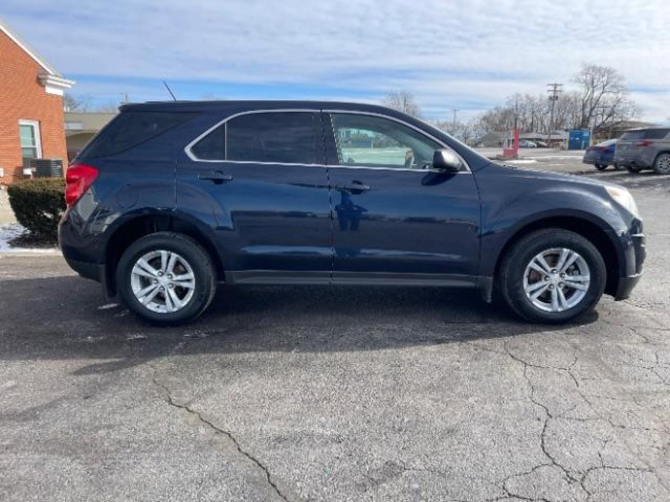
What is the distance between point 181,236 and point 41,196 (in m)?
4.29

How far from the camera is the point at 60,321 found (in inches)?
186

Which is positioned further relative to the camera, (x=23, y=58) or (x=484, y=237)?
(x=23, y=58)

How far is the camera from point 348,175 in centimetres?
435

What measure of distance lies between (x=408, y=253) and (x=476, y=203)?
2.23ft

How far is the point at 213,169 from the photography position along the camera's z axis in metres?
4.34

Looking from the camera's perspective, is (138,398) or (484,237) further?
(484,237)

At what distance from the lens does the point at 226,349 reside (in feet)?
13.4

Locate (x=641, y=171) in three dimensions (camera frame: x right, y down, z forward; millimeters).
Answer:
(12031, -3115, 21031)

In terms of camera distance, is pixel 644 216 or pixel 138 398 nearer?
pixel 138 398

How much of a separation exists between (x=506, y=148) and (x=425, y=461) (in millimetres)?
49046

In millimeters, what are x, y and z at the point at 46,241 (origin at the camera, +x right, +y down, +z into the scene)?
(-4266, -134, 7914)

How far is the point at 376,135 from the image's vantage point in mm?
4477

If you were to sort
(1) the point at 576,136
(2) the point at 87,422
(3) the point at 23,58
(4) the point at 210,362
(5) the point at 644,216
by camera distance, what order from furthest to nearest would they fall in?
1. (1) the point at 576,136
2. (3) the point at 23,58
3. (5) the point at 644,216
4. (4) the point at 210,362
5. (2) the point at 87,422

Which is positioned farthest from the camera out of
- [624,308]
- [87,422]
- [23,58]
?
[23,58]

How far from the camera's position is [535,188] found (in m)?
4.38

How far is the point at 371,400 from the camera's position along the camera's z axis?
328 centimetres

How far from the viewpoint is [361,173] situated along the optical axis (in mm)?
4359

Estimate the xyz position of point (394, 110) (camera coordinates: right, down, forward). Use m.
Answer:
(0.50, -1.18, 4.51)

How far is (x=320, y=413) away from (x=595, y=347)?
2.29 m

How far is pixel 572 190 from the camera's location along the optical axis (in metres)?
4.42

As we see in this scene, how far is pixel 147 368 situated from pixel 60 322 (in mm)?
1470

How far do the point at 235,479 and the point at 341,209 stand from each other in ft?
7.70
